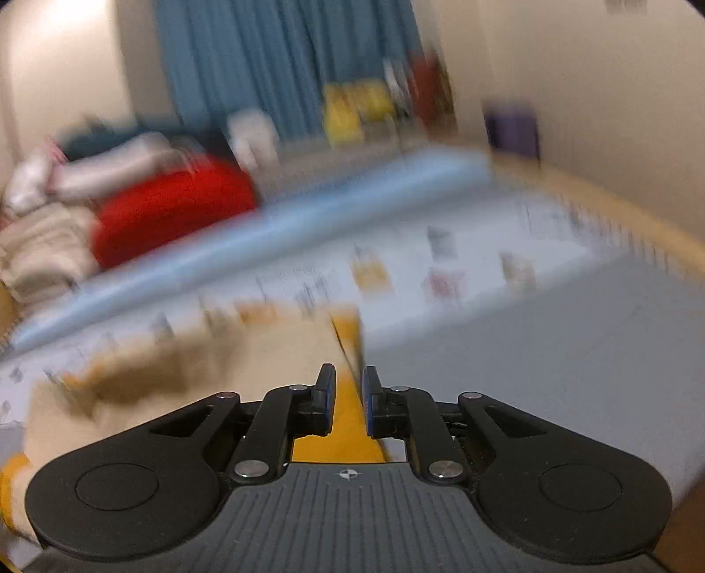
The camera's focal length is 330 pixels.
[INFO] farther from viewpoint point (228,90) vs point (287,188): Point (228,90)
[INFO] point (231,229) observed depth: 0.942 m
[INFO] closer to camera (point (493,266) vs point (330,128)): Point (493,266)
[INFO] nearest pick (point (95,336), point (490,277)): Point (490,277)
